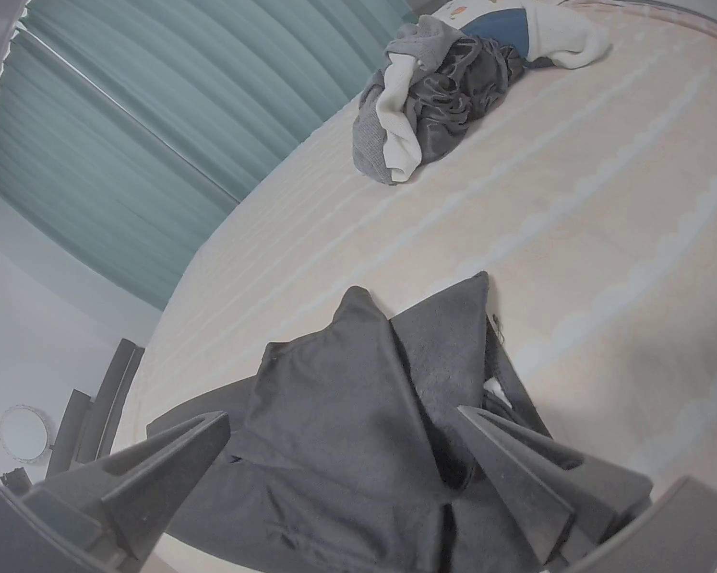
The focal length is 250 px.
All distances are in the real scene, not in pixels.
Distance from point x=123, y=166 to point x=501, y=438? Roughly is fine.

About 219 cm.

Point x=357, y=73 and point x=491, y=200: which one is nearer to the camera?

Point x=491, y=200.

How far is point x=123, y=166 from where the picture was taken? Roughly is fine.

About 118 cm.

